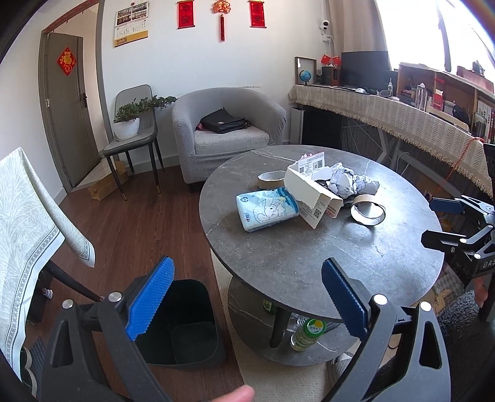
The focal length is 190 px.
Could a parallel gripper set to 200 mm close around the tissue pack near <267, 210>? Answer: yes
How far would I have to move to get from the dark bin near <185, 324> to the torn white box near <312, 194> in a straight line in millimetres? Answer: 642
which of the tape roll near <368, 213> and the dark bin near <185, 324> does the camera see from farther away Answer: dark bin
